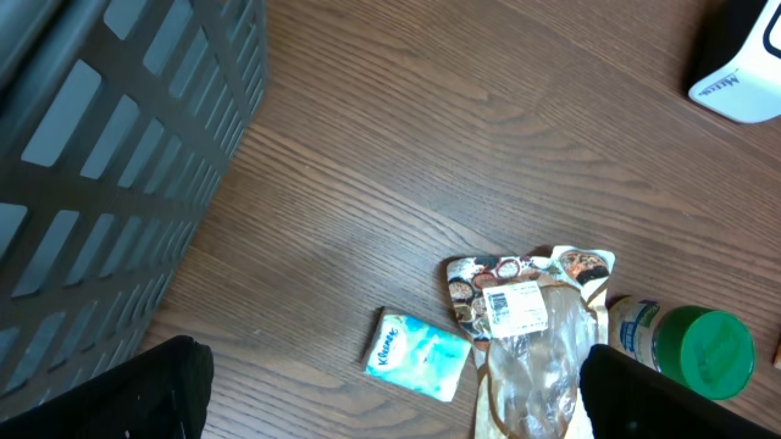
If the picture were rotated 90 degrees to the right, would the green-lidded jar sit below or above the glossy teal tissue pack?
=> below
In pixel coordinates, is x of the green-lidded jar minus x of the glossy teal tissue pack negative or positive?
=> positive
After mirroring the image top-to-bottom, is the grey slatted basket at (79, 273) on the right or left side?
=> left
